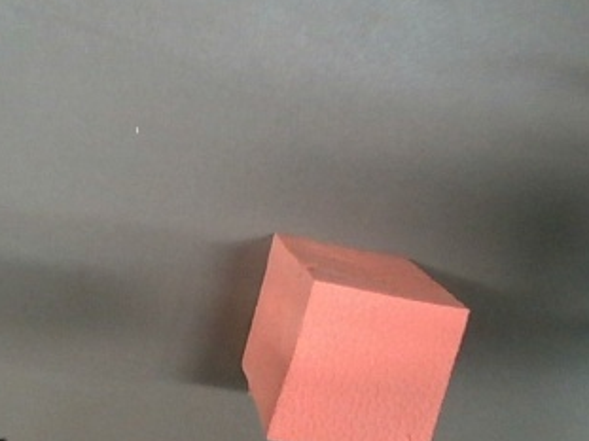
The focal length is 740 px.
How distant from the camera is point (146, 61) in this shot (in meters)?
0.267

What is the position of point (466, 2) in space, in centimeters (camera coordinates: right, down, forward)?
(6.7, -8.5, 28.6)

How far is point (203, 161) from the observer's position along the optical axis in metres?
0.280

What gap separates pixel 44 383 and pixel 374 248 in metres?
0.142

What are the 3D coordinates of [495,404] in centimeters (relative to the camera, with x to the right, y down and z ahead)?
(9.0, 8.2, 33.3)

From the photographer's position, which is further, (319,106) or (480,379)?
(480,379)

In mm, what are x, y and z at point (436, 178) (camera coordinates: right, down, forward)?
(58, -17, 301)

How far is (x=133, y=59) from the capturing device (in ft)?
0.871

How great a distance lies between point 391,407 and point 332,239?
7.5 centimetres

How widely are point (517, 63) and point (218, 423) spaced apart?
0.192m

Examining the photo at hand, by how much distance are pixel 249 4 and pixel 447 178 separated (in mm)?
106

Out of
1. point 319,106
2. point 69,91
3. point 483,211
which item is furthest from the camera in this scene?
point 483,211

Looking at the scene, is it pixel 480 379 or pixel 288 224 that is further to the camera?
pixel 480 379

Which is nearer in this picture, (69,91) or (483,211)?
(69,91)

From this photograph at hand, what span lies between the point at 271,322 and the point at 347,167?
0.226 ft

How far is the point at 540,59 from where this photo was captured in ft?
0.978

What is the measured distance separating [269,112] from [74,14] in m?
0.079

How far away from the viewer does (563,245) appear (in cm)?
32.1

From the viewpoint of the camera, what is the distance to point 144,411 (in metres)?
0.299

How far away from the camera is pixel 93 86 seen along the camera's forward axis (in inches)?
10.43

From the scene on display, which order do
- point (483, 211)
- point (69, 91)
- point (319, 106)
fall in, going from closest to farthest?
point (69, 91) < point (319, 106) < point (483, 211)

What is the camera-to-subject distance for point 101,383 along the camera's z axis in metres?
0.292

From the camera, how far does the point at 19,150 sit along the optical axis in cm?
26.5
